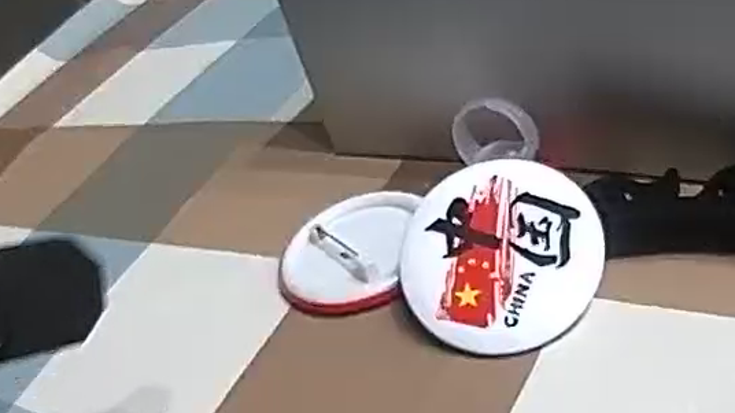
Quick check: is the white badge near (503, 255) less than 0.06 meters wide?

Yes

Move the white badge, not the camera: which way, horizontally, gets it centred in the image?

Left

